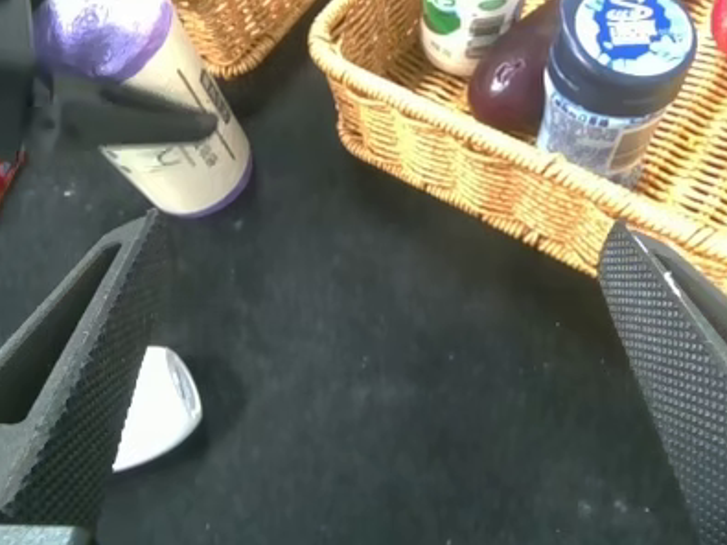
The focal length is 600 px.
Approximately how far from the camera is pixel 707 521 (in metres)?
0.084

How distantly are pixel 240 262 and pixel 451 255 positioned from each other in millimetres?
109

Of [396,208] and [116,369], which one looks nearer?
[116,369]

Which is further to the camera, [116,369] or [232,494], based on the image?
[232,494]

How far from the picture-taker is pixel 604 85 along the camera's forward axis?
21.2 cm

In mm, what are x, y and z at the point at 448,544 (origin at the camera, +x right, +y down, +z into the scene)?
(33, 107, 236)

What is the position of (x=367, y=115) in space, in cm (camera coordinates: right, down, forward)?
(0.2, -7.5, 28.5)

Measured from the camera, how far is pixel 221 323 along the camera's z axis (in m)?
0.297

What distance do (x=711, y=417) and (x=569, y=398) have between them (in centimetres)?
17.5

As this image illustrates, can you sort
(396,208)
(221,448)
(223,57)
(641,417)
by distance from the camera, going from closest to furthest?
1. (641,417)
2. (221,448)
3. (396,208)
4. (223,57)

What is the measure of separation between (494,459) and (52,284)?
9.93 inches

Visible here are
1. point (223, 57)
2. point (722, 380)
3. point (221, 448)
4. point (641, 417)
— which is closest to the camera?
point (722, 380)

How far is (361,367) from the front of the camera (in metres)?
0.274

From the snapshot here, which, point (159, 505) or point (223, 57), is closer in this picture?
point (159, 505)

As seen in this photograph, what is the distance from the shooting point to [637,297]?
4.15 inches

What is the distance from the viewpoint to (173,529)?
258mm

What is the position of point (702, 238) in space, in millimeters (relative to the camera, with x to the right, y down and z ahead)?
(113, -11, 204)

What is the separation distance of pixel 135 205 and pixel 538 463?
25.3cm

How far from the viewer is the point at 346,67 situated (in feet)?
0.862

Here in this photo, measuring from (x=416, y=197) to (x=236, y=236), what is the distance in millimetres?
98

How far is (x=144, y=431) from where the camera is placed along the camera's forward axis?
25.8cm

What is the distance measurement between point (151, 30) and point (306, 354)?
0.155 m

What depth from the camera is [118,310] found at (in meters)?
0.101
